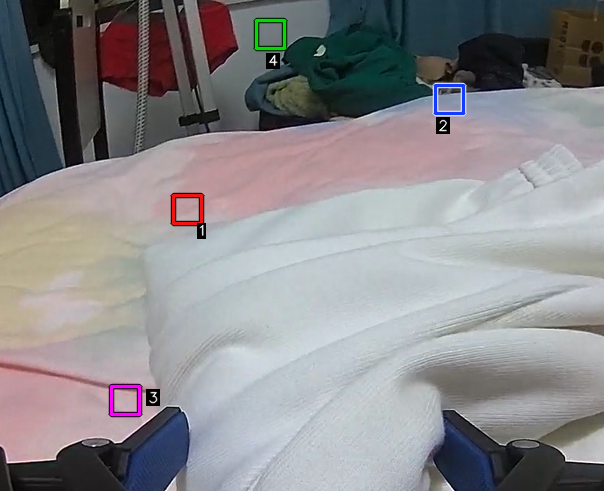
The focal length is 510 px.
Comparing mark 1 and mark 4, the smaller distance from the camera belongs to mark 1.
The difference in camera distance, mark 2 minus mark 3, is 0.44m.
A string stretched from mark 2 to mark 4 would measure 1.23m.
